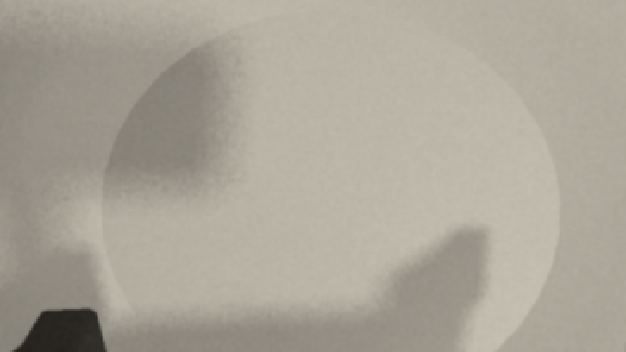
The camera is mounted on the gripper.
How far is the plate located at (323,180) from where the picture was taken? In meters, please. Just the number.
0.178
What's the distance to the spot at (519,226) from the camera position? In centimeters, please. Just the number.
18.1
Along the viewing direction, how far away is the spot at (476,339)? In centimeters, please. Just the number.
19.7
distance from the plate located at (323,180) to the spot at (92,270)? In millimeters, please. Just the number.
63
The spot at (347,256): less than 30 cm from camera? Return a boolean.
true
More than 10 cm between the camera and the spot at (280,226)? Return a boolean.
true
